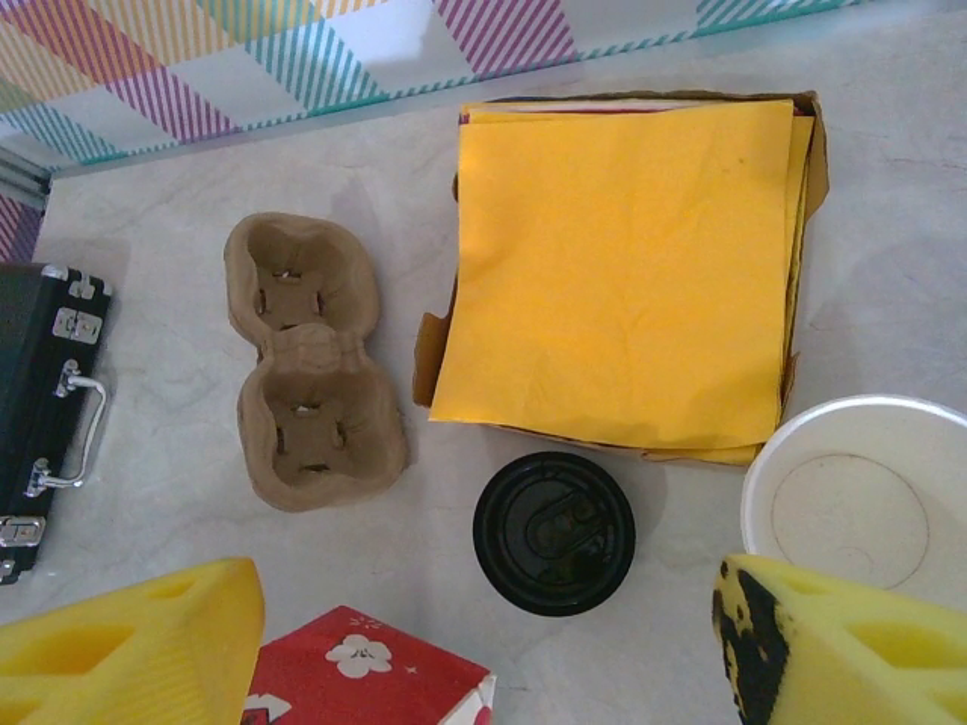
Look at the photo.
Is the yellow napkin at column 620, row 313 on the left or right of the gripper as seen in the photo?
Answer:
right
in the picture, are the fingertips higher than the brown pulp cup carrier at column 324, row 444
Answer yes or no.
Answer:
No
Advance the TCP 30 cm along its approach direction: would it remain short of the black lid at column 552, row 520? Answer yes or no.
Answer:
No
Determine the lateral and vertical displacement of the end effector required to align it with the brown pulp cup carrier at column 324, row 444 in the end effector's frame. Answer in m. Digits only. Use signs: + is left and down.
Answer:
[0.113, 0.169]
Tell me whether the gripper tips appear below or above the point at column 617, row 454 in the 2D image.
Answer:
Below
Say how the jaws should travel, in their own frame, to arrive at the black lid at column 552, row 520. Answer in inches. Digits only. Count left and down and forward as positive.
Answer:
[-1.7, 6.5, 8.1]
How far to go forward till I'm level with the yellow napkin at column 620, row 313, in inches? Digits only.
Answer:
10.3
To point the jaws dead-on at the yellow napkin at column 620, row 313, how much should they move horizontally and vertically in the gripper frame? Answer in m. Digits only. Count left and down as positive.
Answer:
[-0.082, 0.056]
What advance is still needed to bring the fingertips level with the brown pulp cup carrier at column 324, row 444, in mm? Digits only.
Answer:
291
